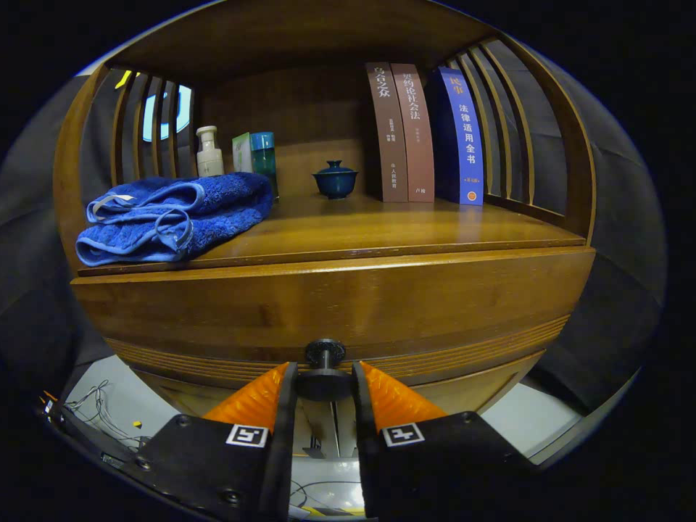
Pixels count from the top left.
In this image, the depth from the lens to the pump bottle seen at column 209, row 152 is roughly 30.0 centimeters.
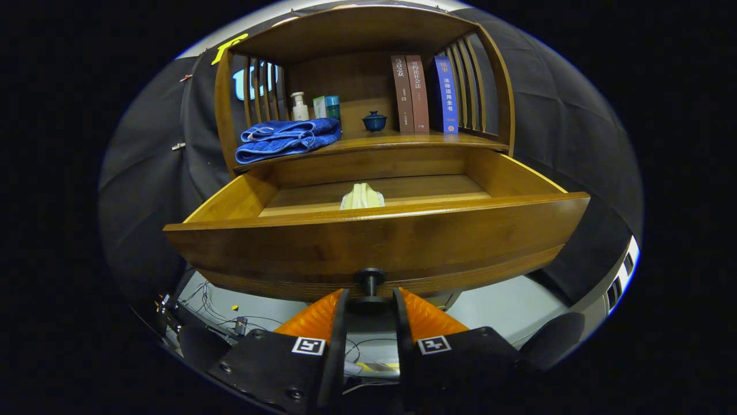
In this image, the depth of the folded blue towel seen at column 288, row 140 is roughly 26.9 centimeters.
